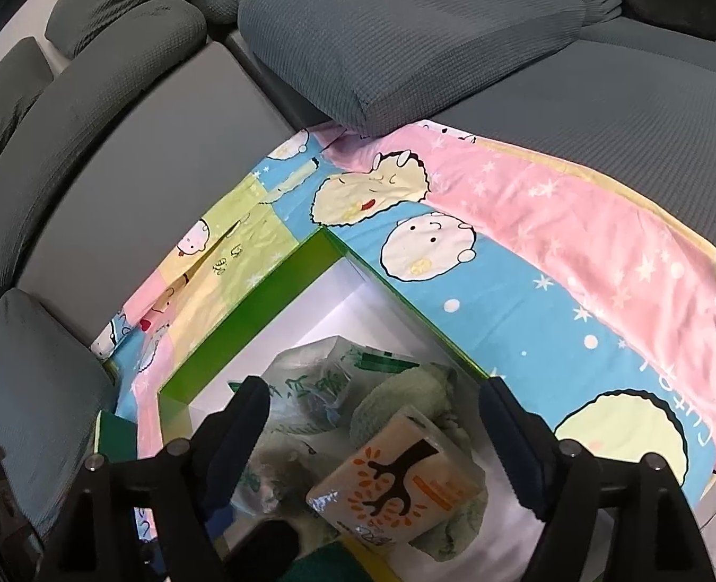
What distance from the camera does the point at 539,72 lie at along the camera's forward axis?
393 mm

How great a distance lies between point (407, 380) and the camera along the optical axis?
0.167 metres

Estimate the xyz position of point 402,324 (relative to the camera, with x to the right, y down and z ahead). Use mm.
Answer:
(33, 24, 236)

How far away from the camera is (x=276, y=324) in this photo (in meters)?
0.256

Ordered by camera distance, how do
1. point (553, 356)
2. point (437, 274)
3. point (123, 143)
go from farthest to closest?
point (123, 143) → point (437, 274) → point (553, 356)

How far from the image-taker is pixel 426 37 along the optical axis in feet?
1.140

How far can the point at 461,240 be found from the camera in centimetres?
26.8

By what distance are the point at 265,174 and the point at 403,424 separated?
502mm

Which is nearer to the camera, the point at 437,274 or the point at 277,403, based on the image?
the point at 277,403

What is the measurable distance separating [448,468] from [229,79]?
628 millimetres

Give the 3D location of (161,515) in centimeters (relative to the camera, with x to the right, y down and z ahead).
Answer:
(-4.3, 4.7, 4.8)

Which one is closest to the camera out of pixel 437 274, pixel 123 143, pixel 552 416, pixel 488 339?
pixel 552 416

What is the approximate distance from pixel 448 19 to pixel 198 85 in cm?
42.7

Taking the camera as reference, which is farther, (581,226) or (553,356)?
(581,226)

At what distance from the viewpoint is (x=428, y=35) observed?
34.7 cm

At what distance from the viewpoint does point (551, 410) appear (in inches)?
6.23

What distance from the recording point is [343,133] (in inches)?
21.50

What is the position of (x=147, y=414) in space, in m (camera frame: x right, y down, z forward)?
(-0.304, 0.172, 0.370)

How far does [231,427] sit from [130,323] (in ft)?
1.950

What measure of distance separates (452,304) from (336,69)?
0.333 meters

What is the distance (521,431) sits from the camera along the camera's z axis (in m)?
0.078

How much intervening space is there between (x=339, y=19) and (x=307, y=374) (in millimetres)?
433
